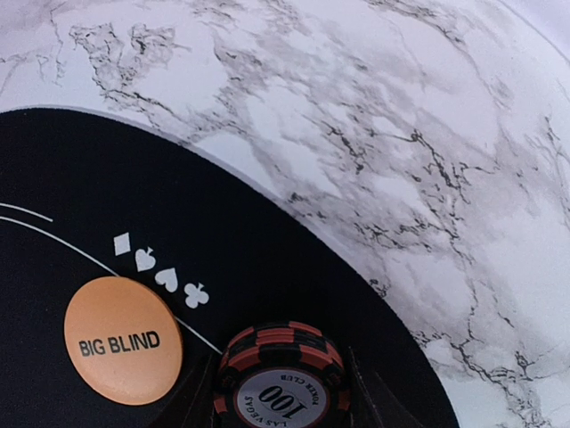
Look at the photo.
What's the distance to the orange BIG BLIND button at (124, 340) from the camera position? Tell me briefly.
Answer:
The orange BIG BLIND button at (124, 340) appears at a camera distance of 0.092 meters.
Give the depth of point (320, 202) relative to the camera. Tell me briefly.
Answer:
The camera sees point (320, 202) at a depth of 0.107 meters.
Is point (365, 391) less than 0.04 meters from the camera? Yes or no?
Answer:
no
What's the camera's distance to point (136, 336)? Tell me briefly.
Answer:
The range from the camera to point (136, 336) is 0.093 meters.
